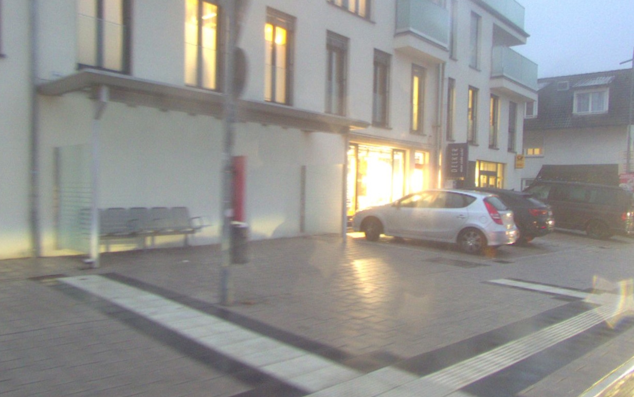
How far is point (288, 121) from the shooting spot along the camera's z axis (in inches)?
455

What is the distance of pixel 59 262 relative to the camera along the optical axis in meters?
8.17

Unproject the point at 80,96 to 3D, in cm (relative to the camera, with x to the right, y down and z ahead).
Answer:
(-441, -184, 919)

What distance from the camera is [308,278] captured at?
7830 millimetres

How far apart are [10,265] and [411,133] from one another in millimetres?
14261

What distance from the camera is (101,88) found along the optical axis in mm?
7802

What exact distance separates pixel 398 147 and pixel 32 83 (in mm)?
12755

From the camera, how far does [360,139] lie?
1644cm

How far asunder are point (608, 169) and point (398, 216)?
1046 inches

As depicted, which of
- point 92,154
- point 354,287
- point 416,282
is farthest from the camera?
point 92,154

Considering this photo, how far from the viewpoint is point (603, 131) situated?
117 ft

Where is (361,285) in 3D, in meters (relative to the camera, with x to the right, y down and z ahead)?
(0.64, 1.22, 7.51)

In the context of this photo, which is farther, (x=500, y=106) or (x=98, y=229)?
(x=500, y=106)

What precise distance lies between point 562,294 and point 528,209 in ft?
23.1

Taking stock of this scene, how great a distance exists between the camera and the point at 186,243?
10.9 meters

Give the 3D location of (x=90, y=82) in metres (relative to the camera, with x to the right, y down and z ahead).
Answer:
(-3.57, -1.76, 7.78)

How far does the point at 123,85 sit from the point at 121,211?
284 centimetres

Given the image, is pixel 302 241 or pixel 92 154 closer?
pixel 92 154

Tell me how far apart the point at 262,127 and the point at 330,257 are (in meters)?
4.36

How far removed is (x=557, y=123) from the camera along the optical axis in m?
36.3

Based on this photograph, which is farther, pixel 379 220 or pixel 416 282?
pixel 379 220

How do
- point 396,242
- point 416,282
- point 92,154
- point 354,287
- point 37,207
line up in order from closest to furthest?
point 354,287
point 416,282
point 37,207
point 92,154
point 396,242

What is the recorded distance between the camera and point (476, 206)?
12.5m
